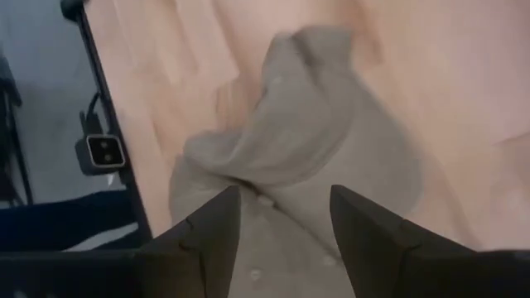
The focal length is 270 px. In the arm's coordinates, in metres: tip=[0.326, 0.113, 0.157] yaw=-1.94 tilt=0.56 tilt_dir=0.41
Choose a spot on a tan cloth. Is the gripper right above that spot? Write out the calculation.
Tan cloth: at (310, 141)
Where the gripper would land: (336, 177)
Error right in the picture ≈ -0.018 m
Error up in the picture ≈ 0.030 m
Picture right, in the arm's axes = (cos(yaw), sin(yaw)) = (cos(-1.94), sin(-1.94)) = (-0.361, -0.933)
Picture up, in the arm's axes = (-sin(yaw), cos(yaw)) = (0.933, -0.361)
Move = error right × picture right + error up × picture up = -0.018 × (-0.361, -0.933) + 0.030 × (0.933, -0.361) = (0.034, 0.006) m
Goal = tip + move = (0.326, 0.113) + (0.034, 0.006) = (0.360, 0.119) m
Distance to move = √(0.034² + 0.006²) = 0.035 m
Lined up (within 0.02 m)? 0.035 ≥ 0.02, so no
